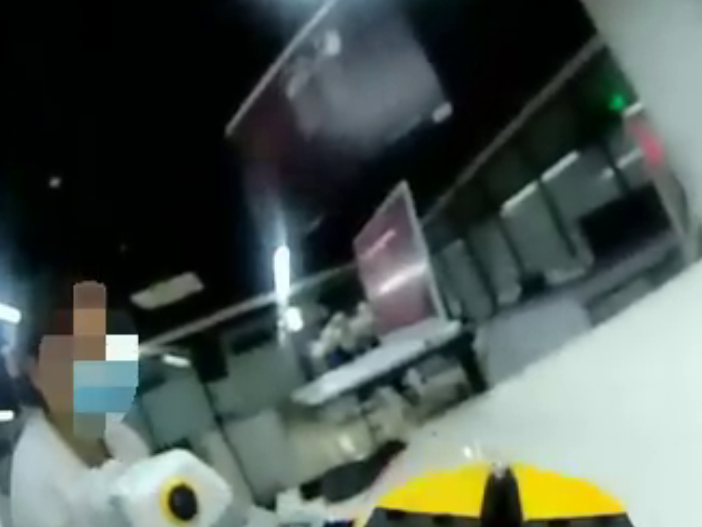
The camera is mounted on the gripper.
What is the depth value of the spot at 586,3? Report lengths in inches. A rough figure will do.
Around 105 inches.

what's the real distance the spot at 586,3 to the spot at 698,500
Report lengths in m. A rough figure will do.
Estimated: 3.57 meters.

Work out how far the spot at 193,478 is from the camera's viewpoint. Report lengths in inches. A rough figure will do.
I'd estimate 9 inches.

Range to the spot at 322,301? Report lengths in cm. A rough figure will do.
Roughly 471 centimeters.

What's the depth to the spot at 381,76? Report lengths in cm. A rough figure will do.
That's 74 centimeters.

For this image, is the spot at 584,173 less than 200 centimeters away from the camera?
No.

